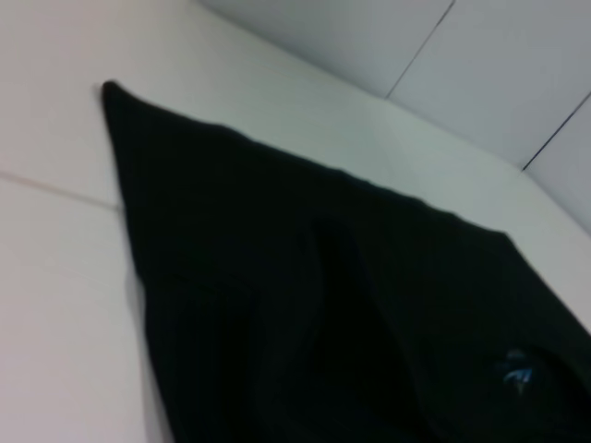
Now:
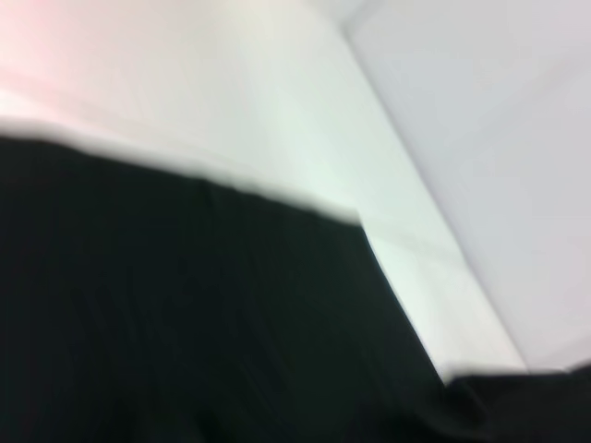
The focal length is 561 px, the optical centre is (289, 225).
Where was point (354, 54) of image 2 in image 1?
[539, 182]
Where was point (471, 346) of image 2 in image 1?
out of view
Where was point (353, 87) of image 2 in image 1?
[548, 213]
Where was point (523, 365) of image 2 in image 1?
out of view
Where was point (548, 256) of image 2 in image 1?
out of view
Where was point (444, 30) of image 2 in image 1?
out of view
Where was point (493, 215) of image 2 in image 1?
out of view
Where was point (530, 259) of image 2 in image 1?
out of view
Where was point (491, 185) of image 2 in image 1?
out of view
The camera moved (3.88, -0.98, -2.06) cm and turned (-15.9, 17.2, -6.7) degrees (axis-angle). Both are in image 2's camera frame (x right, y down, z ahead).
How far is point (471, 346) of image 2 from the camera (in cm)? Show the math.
Same point in image 1: out of view, so can't triangulate
Depth by eye ~ 76.4 cm
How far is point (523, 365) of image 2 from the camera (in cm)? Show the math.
Same point in image 1: out of view, so can't triangulate
Depth by eye ~ 90.4 cm
